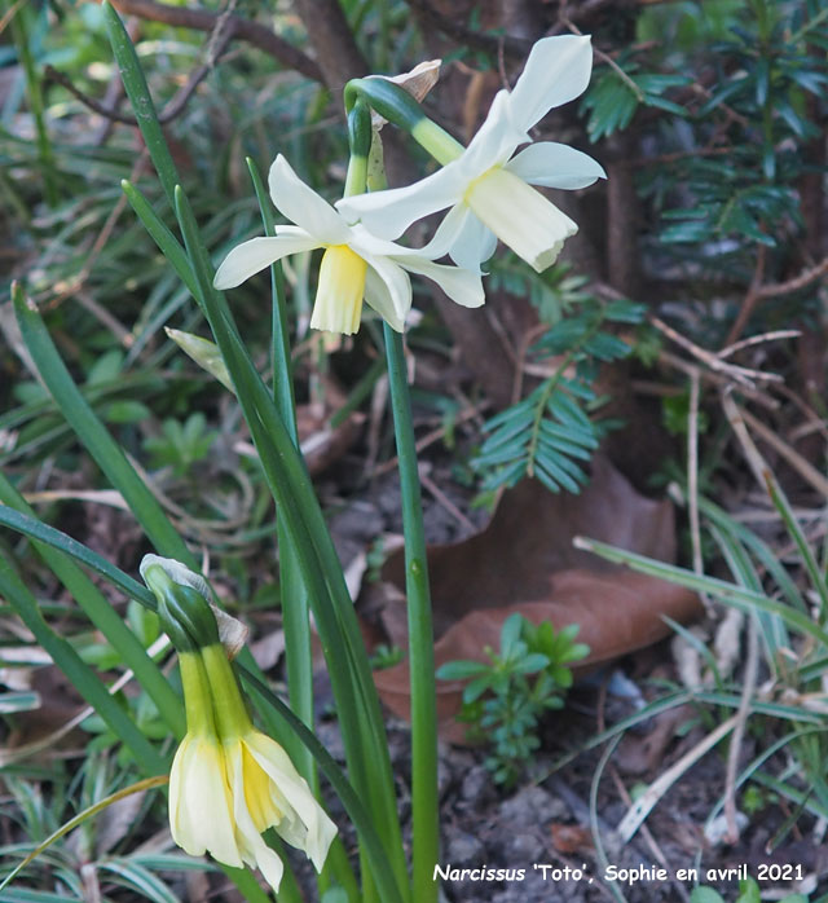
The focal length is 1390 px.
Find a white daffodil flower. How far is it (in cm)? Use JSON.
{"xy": [343, 260], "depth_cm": 33.1}
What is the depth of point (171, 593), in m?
0.32
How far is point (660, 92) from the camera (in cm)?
46.2
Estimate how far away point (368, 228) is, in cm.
31.1
